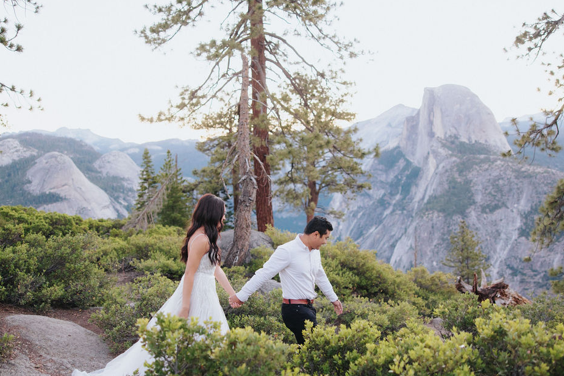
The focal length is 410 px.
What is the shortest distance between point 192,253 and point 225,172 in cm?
829

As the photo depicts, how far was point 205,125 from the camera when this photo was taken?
54.0 feet

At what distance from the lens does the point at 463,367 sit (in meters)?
2.61

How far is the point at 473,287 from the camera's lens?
10.4 m

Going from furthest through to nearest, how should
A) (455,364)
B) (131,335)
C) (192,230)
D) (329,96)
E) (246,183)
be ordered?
(329,96)
(246,183)
(131,335)
(192,230)
(455,364)

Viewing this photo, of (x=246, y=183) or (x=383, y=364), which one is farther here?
(x=246, y=183)

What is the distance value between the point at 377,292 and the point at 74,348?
7.00 metres

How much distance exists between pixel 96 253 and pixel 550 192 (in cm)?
993

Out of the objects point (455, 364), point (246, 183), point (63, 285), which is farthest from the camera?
point (246, 183)

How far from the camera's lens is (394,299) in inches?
379

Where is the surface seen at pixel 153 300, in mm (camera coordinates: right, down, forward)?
(-1856, 1626, 5844)

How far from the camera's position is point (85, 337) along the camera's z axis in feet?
18.1

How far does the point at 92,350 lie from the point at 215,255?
2684 mm

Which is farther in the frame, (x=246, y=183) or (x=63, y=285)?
(x=246, y=183)

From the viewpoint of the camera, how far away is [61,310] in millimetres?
6825

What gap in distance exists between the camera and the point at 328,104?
14.5m

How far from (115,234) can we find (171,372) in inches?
557

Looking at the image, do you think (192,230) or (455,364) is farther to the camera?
(192,230)

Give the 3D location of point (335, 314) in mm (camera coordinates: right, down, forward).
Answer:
(842, 2004, 6438)

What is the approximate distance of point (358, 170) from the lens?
17.0 m

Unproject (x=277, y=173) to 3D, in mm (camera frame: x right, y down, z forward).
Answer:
(-168, -550, 15847)

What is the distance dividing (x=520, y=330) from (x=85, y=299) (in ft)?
21.8

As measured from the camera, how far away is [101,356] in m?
5.10
